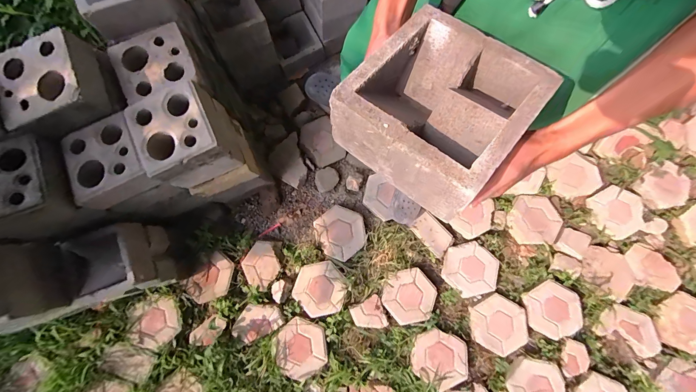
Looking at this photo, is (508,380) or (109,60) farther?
(508,380)

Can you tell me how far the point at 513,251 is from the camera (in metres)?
1.204

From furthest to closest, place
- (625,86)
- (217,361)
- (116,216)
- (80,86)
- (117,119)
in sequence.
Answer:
(217,361), (116,216), (117,119), (80,86), (625,86)

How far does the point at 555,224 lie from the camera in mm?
1223

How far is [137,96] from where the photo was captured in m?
0.786

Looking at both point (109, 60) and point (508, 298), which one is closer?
point (109, 60)

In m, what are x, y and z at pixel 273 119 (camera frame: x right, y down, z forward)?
(-0.321, -0.329, 1.279)

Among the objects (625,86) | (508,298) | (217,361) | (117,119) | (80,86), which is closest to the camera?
(625,86)

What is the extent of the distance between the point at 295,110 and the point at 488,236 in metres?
0.960

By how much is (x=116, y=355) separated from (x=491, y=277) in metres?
1.400

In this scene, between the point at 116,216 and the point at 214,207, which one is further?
the point at 214,207

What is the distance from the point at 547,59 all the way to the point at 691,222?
1.373 meters

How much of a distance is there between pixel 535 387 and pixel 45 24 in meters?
2.294

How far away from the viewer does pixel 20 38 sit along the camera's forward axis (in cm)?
113.0

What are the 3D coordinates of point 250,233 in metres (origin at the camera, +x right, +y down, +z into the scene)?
(-0.404, 0.153, 1.224)

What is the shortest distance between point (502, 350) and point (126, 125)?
1.401m

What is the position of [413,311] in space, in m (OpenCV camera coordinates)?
(0.249, 0.441, 1.132)

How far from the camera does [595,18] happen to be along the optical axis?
0.350m

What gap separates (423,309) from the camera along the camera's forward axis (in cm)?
113.8

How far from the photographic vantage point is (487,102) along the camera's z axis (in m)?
0.415

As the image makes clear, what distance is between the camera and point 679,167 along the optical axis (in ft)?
4.080

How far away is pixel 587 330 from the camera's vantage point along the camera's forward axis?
111.5 cm

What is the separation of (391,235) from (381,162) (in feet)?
2.775
